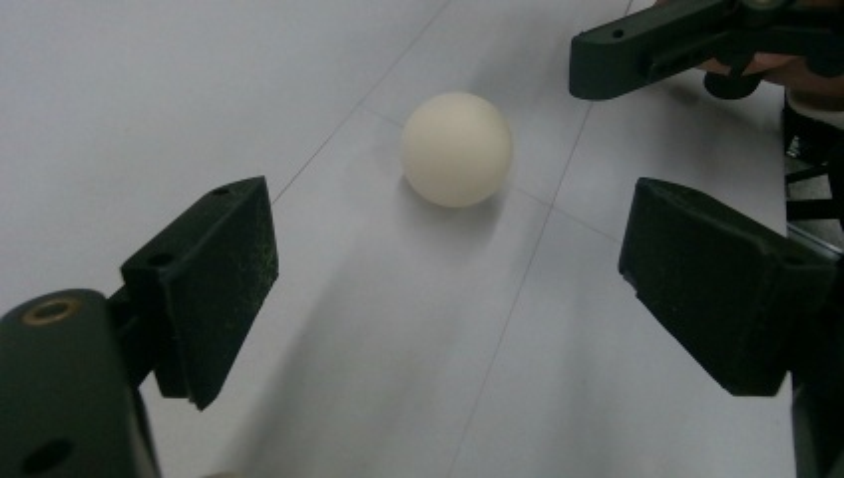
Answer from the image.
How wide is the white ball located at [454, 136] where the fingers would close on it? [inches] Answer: Width-wise, the white ball located at [454, 136] comes in at 1.5 inches.
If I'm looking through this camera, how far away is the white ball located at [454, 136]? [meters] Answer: From the lens, the white ball located at [454, 136] is about 0.138 meters away.
